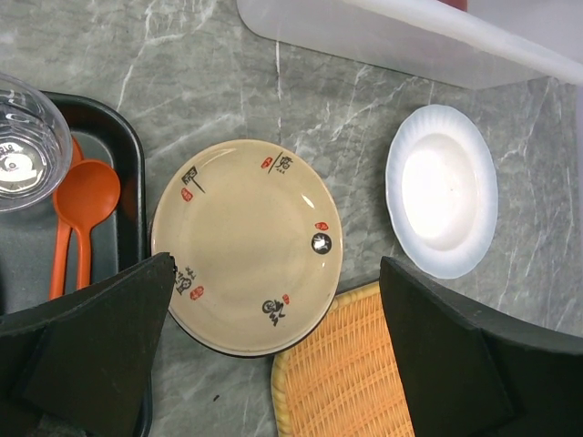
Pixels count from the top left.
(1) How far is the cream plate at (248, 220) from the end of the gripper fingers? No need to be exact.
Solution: 127mm.
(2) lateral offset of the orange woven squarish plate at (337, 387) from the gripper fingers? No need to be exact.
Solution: 49mm to the right.
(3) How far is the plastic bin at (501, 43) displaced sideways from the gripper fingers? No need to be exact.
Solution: 166mm to the right.
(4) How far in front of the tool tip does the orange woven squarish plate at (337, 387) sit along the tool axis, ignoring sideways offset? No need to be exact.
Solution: 9mm.
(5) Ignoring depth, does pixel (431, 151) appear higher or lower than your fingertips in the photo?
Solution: Higher.
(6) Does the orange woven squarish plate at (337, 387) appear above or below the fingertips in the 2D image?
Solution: Below.
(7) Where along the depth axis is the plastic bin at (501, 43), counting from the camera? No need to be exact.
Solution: 271mm.
